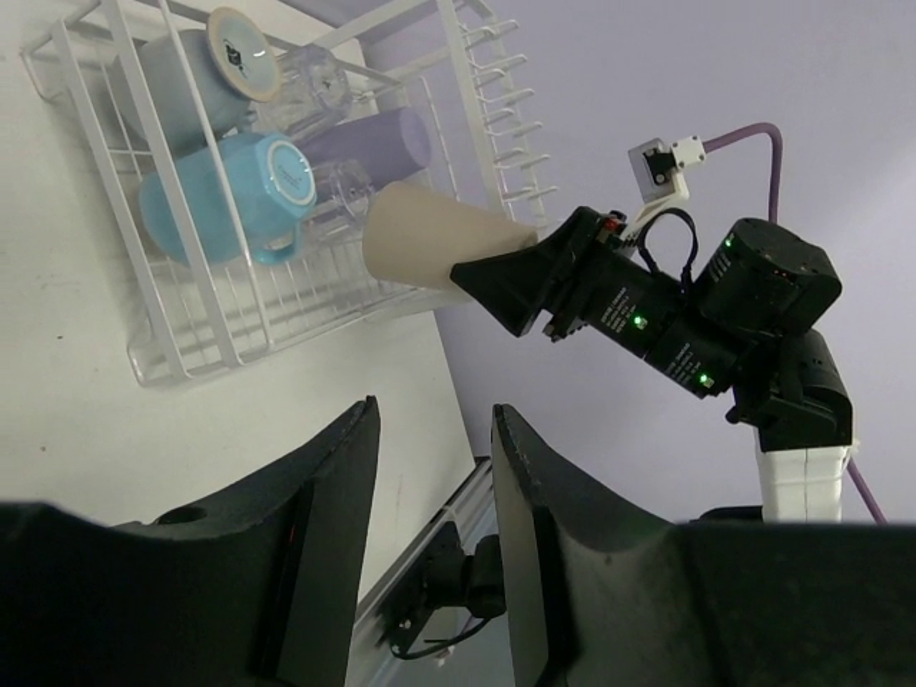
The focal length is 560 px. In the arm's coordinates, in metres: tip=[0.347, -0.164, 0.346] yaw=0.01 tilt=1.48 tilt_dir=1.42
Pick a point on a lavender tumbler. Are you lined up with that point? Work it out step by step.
Lavender tumbler: at (390, 142)
Spot straight below the gripper: left of the picture
Gap right in the picture: about 0.174 m
Gap up in the picture: about 0.370 m
Picture right, in the arm's axes = (cos(yaw), sin(yaw)) = (cos(0.01), sin(0.01)) = (1.000, 0.010)
Picture up, in the arm's axes = (-sin(yaw), cos(yaw)) = (-0.010, 1.000)
Move = gap right * picture right + gap up * picture up = 0.174 * (1.000, 0.010) + 0.370 * (-0.010, 1.000) = (0.170, 0.372) m
New position = tip + move = (0.347, -0.164) + (0.170, 0.372) = (0.517, 0.208) m
Distance to move = sqrt(0.170^2 + 0.372^2) = 0.409 m
Lined up (within 0.02 m)? 0.409 >= 0.02, so no
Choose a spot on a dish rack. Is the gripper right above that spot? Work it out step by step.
Dish rack: at (215, 318)
Spot straight below the gripper: left of the picture
Gap right in the picture: about 0.088 m
Gap up in the picture: about 0.145 m
Picture right, in the arm's axes = (cos(yaw), sin(yaw)) = (cos(0.01), sin(0.01)) = (1.000, 0.010)
Picture up, in the arm's axes = (-sin(yaw), cos(yaw)) = (-0.010, 1.000)
Move = gap right * picture right + gap up * picture up = 0.088 * (1.000, 0.010) + 0.145 * (-0.010, 1.000) = (0.087, 0.146) m
New position = tip + move = (0.347, -0.164) + (0.087, 0.146) = (0.434, -0.018) m
Distance to move = sqrt(0.087^2 + 0.146^2) = 0.170 m
Lined up (within 0.02 m)? 0.170 >= 0.02, so no
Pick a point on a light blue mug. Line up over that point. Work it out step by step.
Light blue mug: at (268, 172)
Spot straight below the gripper: left of the picture
Gap right in the picture: about 0.058 m
Gap up in the picture: about 0.228 m
Picture right, in the arm's axes = (cos(yaw), sin(yaw)) = (cos(0.01), sin(0.01)) = (1.000, 0.010)
Picture up, in the arm's axes = (-sin(yaw), cos(yaw)) = (-0.010, 1.000)
Move = gap right * picture right + gap up * picture up = 0.058 * (1.000, 0.010) + 0.228 * (-0.010, 1.000) = (0.056, 0.229) m
New position = tip + move = (0.347, -0.164) + (0.056, 0.229) = (0.403, 0.065) m
Distance to move = sqrt(0.056^2 + 0.229^2) = 0.236 m
Lined up before the move (within 0.02 m)? 0.236 >= 0.02, so no
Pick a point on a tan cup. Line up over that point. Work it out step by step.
Tan cup: at (421, 232)
Spot straight below the gripper: left of the picture
Gap right in the picture: about 0.168 m
Gap up in the picture: about 0.237 m
Picture right, in the arm's axes = (cos(yaw), sin(yaw)) = (cos(0.01), sin(0.01)) = (1.000, 0.010)
Picture up, in the arm's axes = (-sin(yaw), cos(yaw)) = (-0.010, 1.000)
Move = gap right * picture right + gap up * picture up = 0.168 * (1.000, 0.010) + 0.237 * (-0.010, 1.000) = (0.166, 0.239) m
New position = tip + move = (0.347, -0.164) + (0.166, 0.239) = (0.513, 0.075) m
Distance to move = sqrt(0.166^2 + 0.239^2) = 0.291 m
Lined up before the move (within 0.02 m)? 0.291 >= 0.02, so no
